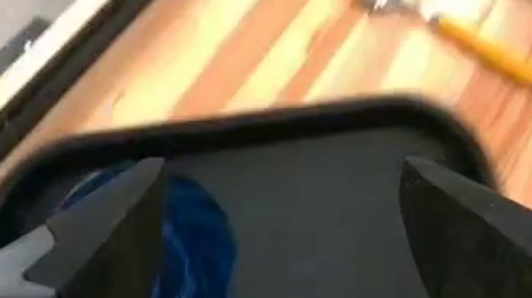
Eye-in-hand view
(1) If the gripper moves 34 centimeters in the direction it points, is it still short of the point near (187, 271), or not? Yes or no?
Solution: no
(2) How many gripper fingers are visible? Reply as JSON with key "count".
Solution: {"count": 2}
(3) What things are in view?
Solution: A black tray, a dark blue item inside it, and a yellow-handled object lie on a striped wooden surface.
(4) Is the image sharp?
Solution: No, the image is noticeably blurry.
(5) In the gripper frame, what is the left/right and up/down move toward the point near (187, 271) in centimeters?
Solution: left 4.2 centimeters / down 14.7 centimeters
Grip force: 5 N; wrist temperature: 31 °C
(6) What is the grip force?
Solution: 5 N
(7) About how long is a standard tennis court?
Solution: A standard tennis court is about 23.8 metres long.
